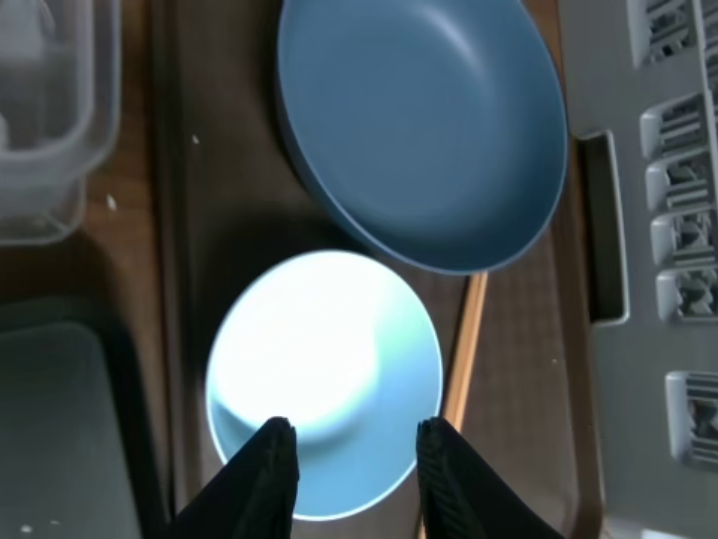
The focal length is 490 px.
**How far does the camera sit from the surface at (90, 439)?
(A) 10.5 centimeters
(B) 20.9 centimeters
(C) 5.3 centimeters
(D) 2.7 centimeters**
B

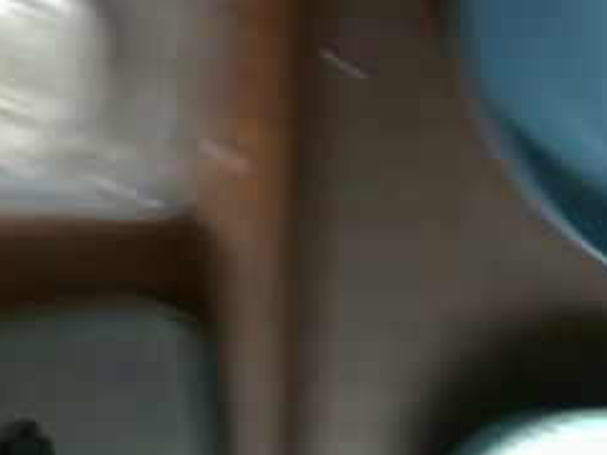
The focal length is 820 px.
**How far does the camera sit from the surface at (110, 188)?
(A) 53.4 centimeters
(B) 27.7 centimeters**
B

